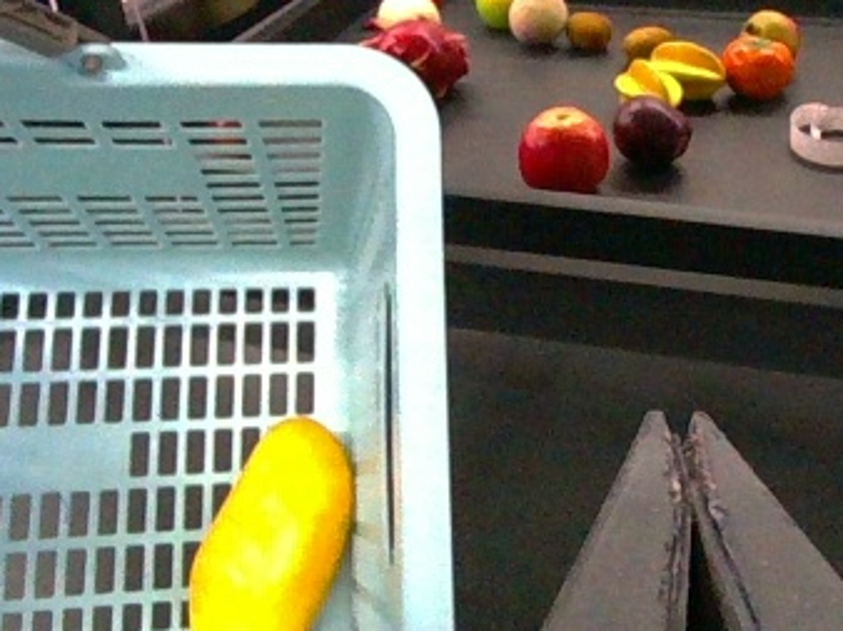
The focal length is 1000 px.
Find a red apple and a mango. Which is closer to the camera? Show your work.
Red apple: at (564, 148), depth ~ 100.2 cm
Mango: at (273, 554), depth ~ 45.3 cm
Comparison: 45.3 < 100.2
Closer to the camera: mango
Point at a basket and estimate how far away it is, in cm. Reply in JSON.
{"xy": [407, 352], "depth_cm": 35.8}
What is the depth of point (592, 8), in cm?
149.5
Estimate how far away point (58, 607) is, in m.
0.08
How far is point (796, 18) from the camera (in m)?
1.44
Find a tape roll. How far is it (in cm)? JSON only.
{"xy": [834, 133], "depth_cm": 111.2}
